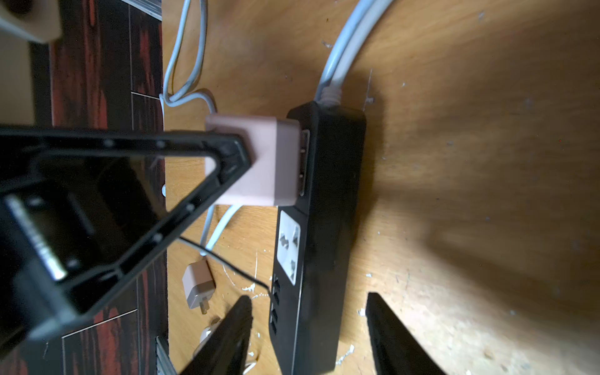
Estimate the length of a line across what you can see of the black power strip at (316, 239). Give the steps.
Real size: about 4.7 cm
Edge pixels: (277, 236), (352, 243)
Size in pixels = sqrt((352 - 277)^2 + (243 - 236)^2) = 75 px
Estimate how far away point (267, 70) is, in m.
0.20
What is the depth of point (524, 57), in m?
0.09
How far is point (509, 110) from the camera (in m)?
0.09
